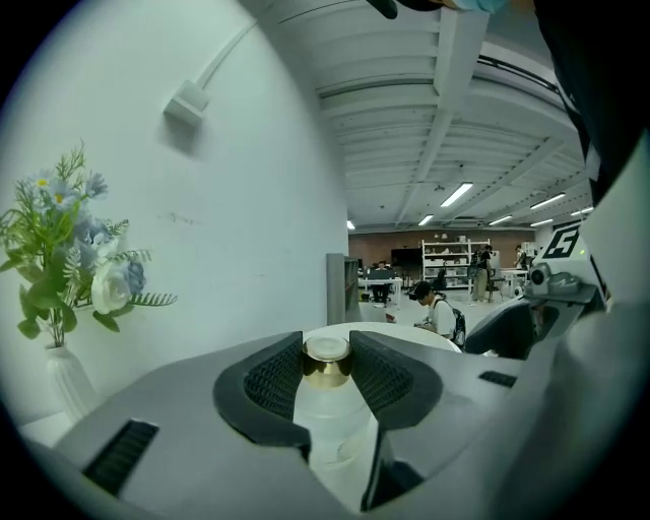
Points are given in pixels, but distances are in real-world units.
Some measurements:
1. From point (354, 161), how far is point (245, 243)?
roughly 106.4 in
2. depth of point (192, 177)
roughly 10.4 in
3. Camera-to-point (234, 341) range?
roughly 14.5 in
4. Say whether point (266, 212) is located less than 50 in from the camera that shot this.
yes
5. Which has the lower depth value, point (435, 258) or point (354, 161)?
point (354, 161)
6. Distance from camera: which is greater, point (245, 243) or point (428, 207)?
point (428, 207)
7. Now find how far point (266, 212) is from point (192, 177).
roughly 11.3 in
